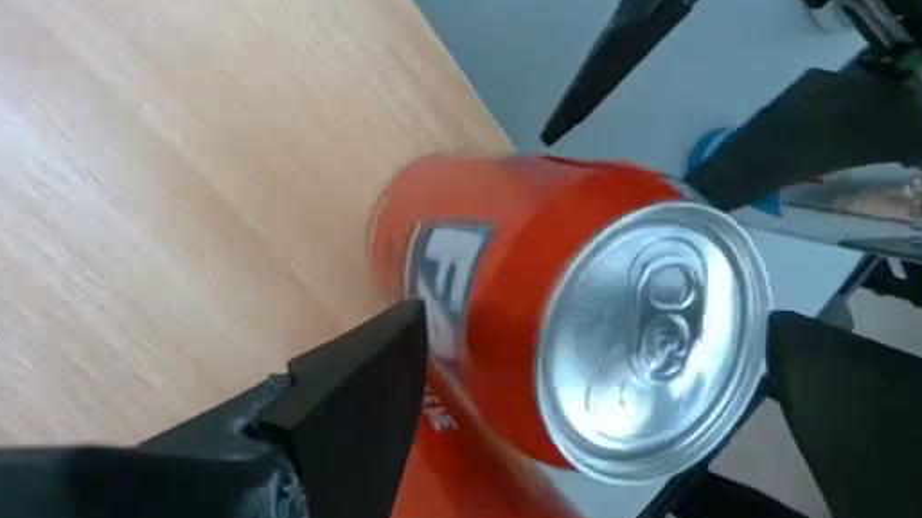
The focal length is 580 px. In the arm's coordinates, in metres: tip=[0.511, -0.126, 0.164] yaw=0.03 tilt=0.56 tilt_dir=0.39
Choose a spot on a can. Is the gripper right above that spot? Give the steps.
Can: at (561, 256)
Where the gripper would land: (594, 328)
Error right in the picture ≈ -0.009 m
Error up in the picture ≈ 0.015 m
Picture right, in the arm's axes = (cos(yaw), sin(yaw)) = (cos(0.03), sin(0.03)) = (1.000, 0.030)
Picture up, in the arm's axes = (-sin(yaw), cos(yaw)) = (-0.030, 1.000)
Move = error right · picture right + error up · picture up = -0.009 · (1.000, 0.030) + 0.015 · (-0.030, 1.000) = (-0.009, 0.015) m
New position = tip + move = (0.511, -0.126) + (-0.009, 0.015) = (0.502, -0.111) m
Distance to move = √((-0.009)² + 0.015²) = 0.017 m
Lined up (within 0.02 m)? 0.017 < 0.02, so yes
